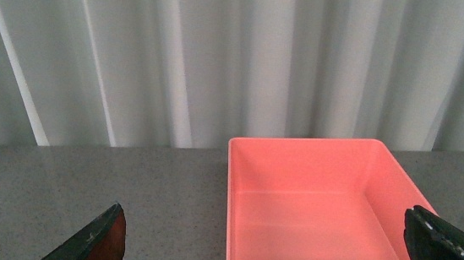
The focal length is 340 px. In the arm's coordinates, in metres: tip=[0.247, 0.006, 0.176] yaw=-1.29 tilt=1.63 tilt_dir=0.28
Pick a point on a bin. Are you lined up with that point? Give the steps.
Bin: at (298, 252)
Where the gripper would land if lowered vertically: below the picture
Offset right in the picture ≈ 0.081 m
Offset up in the picture ≈ 0.265 m
Picture right, in the arm's axes = (cos(yaw), sin(yaw)) = (cos(-1.29), sin(-1.29)) = (0.277, -0.961)
Picture up, in the arm's axes = (-sin(yaw), cos(yaw)) = (0.961, 0.277)
Move = offset right × picture right + offset up × picture up = 0.081 × (0.277, -0.961) + 0.265 × (0.961, 0.277) = (0.277, -0.004) m
New position = tip + move = (0.247, 0.006) + (0.277, -0.004) = (0.524, 0.002) m
Distance to move = √(0.277² + (-0.004)²) = 0.277 m
Lined up (within 0.02 m)? 0.277 ≥ 0.02, so no
